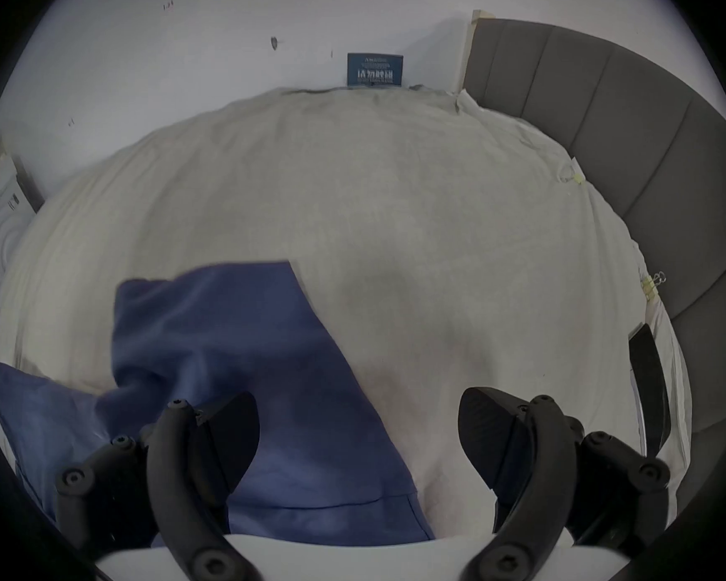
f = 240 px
- Under 100 millimeters from the camera, the point at (533, 127)? Answer yes or no.
- no
- At what distance from the camera does the point at (162, 190) appear? No need to be exact.
- 215 millimeters
- Which is the far one, the point at (214, 285) or the point at (231, 121)?
- the point at (231, 121)
- distance from camera to the point at (387, 101)? No need to be exact.
- 382 millimeters
- how far is the point at (507, 318) from the point at (214, 279) in real life
No need to be exact.
- 201 millimeters
- What's the range from the camera to the point at (507, 318)? No need to be exact.
- 133 millimeters
- Along the viewing direction, how far away is the point at (214, 279)? No need to be exact.
- 147 millimeters
